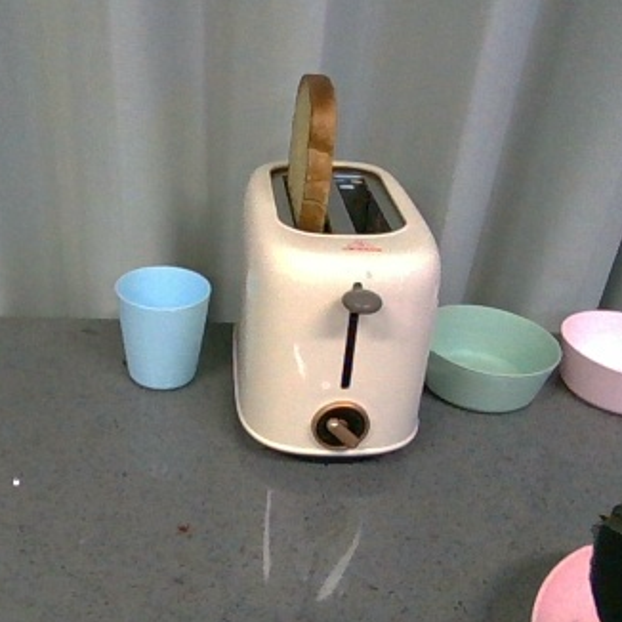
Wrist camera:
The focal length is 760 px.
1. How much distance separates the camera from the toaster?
491 mm
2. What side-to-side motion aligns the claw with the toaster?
73 mm to the right
